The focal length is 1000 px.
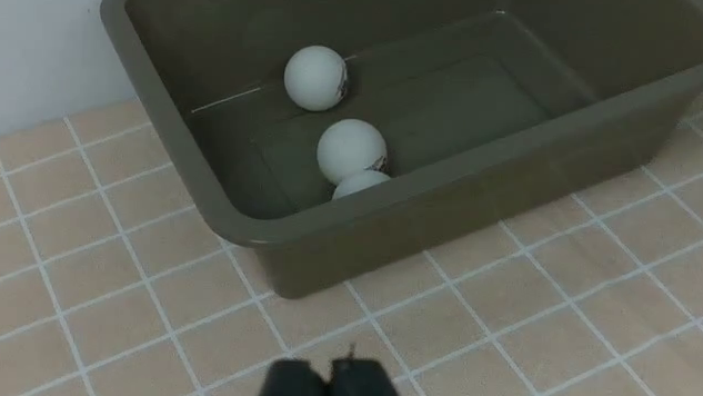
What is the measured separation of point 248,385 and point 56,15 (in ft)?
0.831

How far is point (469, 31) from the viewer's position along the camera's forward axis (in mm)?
685

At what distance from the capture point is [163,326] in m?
0.519

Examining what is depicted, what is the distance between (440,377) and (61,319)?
19.9 centimetres

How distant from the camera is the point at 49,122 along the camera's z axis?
63.2 cm

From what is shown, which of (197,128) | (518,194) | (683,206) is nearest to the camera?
(518,194)

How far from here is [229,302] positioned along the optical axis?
530 mm

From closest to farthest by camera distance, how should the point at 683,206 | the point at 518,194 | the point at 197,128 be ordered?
the point at 518,194 < the point at 683,206 < the point at 197,128

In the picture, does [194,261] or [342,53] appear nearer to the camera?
[194,261]

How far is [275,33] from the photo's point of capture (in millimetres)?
625

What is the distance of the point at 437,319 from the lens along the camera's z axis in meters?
0.521

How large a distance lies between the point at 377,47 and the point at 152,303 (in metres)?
0.242

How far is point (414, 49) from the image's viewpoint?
67.2cm

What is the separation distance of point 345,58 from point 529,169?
190 mm

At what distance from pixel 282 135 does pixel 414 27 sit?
127 millimetres

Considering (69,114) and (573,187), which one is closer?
(573,187)

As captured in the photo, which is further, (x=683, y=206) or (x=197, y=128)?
(x=197, y=128)

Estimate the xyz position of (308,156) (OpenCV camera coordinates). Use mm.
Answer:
(-26, -25, 603)

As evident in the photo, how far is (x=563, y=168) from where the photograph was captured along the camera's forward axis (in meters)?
0.537

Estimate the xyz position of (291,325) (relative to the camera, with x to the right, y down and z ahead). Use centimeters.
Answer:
(-3.1, 6.6, 51.9)

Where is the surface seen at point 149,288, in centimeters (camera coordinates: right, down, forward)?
(-10.9, 4.9, 53.6)

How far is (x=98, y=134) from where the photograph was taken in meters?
0.622

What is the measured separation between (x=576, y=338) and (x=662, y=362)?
0.042 meters
